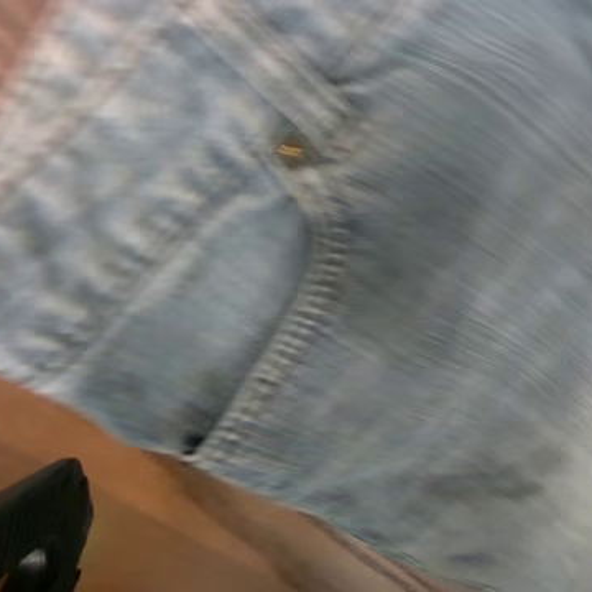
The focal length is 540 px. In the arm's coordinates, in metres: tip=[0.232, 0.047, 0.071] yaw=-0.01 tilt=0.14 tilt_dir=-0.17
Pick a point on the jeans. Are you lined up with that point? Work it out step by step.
Jeans: at (421, 252)
Where the gripper would land: (311, 281)
Gap right in the picture ≈ 0.036 m
Gap up in the picture ≈ 0.008 m
Picture right, in the arm's axes = (cos(yaw), sin(yaw)) = (cos(-0.01), sin(-0.01)) = (1.000, -0.010)
Picture up, in the arm's axes = (-sin(yaw), cos(yaw)) = (0.010, 1.000)
Move = gap right × picture right + gap up × picture up = 0.036 × (1.000, -0.010) + 0.008 × (0.010, 1.000) = (0.036, 0.008) m
Goal = tip + move = (0.232, 0.047) + (0.036, 0.008) = (0.268, 0.055) m
Distance to move = √(0.036² + 0.008²) = 0.037 m
Lined up (within 0.02 m)? 0.037 ≥ 0.02, so no
